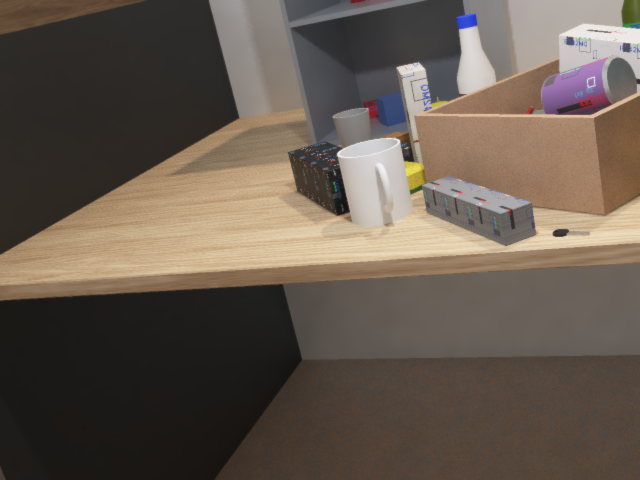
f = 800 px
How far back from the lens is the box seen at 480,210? The distance between the lens and the box seen at 480,210 is 978 mm.
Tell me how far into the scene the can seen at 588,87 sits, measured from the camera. The depth of the can seen at 588,87 is 1076 mm.
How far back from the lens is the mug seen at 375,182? The camera's distance to the mug seen at 375,182 comes out to 1104 mm.
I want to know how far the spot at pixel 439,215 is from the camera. Along the camera's viewing axis, the spot at pixel 439,215 is 1091 mm out.
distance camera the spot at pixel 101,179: In camera coordinates, the spot at pixel 101,179 has a depth of 1707 mm.
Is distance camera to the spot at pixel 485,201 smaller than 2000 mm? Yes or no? Yes
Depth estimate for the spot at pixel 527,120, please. Along the camera's viewing axis, the spot at pixel 527,120 is 1005 mm out.
